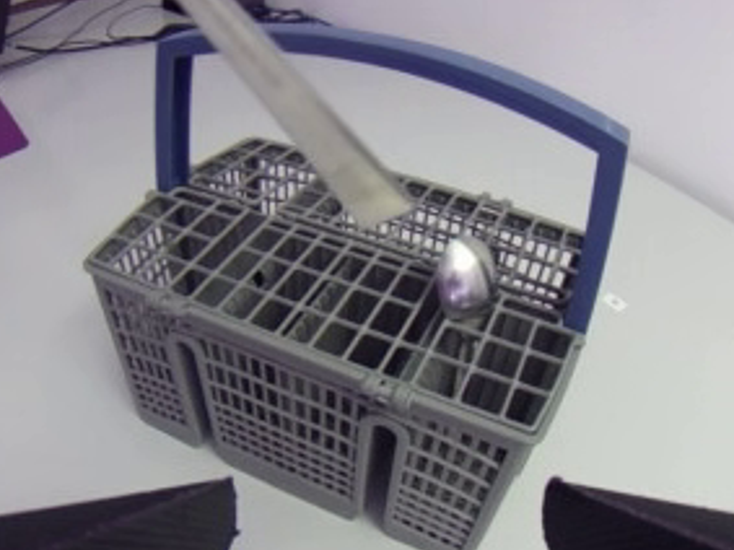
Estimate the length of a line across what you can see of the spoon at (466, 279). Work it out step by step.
Physical size ~ 3.2 cm
Edge pixels: (466, 237), (466, 317)
Size in the image = 317 - 237 = 80 px
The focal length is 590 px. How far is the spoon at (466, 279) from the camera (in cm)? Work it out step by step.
Distance = focal length * physical size / size in the image = 590 * 3.2 / 80 = 23.6 cm
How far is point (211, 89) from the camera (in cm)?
70.1
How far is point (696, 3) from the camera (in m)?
0.51
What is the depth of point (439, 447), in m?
0.23
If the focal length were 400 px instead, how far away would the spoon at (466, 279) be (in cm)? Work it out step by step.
Distance = focal length * physical size / size in the image = 400 * 3.2 / 80 = 16.0 cm
